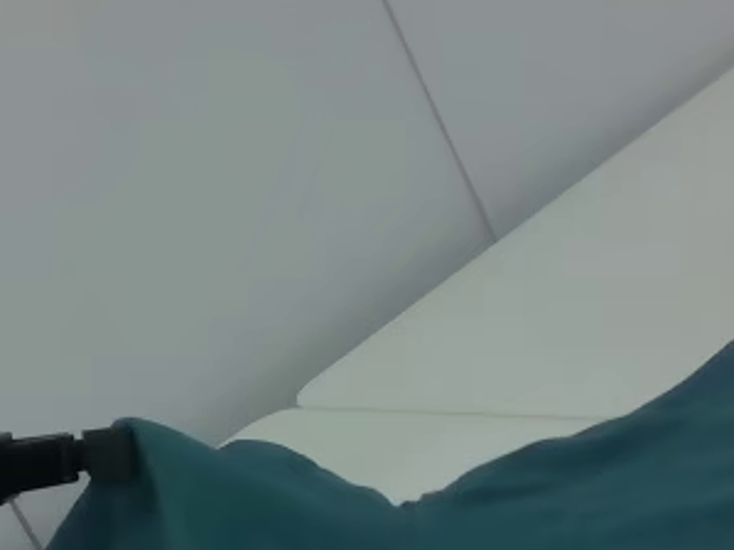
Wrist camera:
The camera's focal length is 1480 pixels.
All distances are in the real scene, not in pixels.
- Next, the distance between the spot at (639, 74) and the spot at (548, 457).
- about 0.537 m
- How much is the distance from the spot at (330, 219) to the spot at (114, 286)?
- about 0.158 m
- Is the spot at (330, 219) in front of the spot at (548, 457), as seen from the camera?
- nope
- From the camera's point of view, which is nearer: the spot at (114, 286) or the spot at (622, 310)?
- the spot at (622, 310)
- Need the farther of the spot at (99, 182) and the spot at (639, 74) from the camera.
- the spot at (639, 74)
